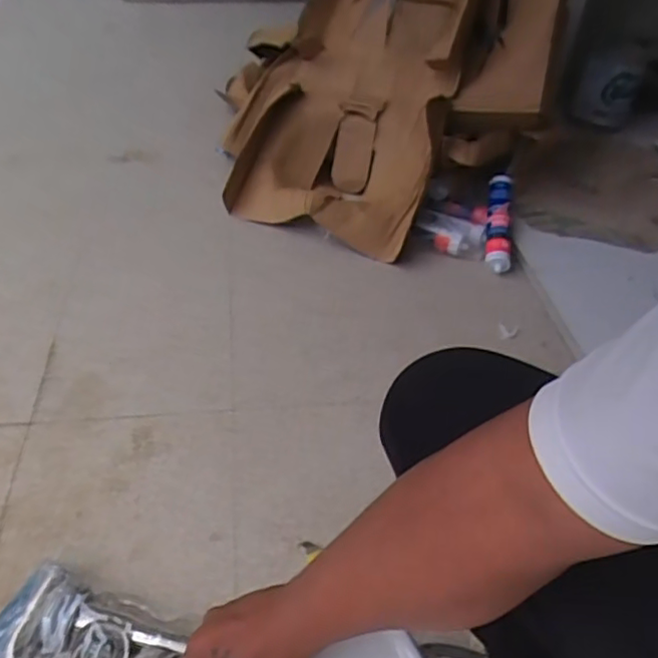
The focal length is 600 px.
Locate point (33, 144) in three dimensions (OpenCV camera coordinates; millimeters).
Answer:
(-776, -483, 1569)

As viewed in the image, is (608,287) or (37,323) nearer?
(37,323)

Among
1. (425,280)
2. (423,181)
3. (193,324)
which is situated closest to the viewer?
(193,324)

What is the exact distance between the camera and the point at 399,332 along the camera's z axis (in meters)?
1.100

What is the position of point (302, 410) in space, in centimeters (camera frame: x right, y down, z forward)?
(-4.3, 13.1, 96.1)

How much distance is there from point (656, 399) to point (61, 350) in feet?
3.326

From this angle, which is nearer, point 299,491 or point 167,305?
point 299,491

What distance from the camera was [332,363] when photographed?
105.0 centimetres

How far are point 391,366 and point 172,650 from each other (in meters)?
0.564

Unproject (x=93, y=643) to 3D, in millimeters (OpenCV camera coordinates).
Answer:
(-251, 336, 638)

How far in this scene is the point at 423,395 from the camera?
1.648 feet

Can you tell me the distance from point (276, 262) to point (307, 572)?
922 millimetres

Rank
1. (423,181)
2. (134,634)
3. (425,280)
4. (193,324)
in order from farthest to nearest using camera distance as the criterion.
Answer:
(423,181)
(425,280)
(193,324)
(134,634)

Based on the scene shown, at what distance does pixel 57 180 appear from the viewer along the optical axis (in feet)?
4.852

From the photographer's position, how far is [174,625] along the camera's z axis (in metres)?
0.699

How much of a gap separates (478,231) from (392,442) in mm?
903

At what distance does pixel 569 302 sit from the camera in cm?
123.3

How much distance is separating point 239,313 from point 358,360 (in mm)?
263

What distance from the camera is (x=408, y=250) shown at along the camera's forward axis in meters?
1.306

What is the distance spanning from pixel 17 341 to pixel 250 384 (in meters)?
0.444

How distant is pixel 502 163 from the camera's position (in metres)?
1.374

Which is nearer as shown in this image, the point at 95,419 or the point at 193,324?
the point at 95,419

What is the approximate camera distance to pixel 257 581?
75.7 cm
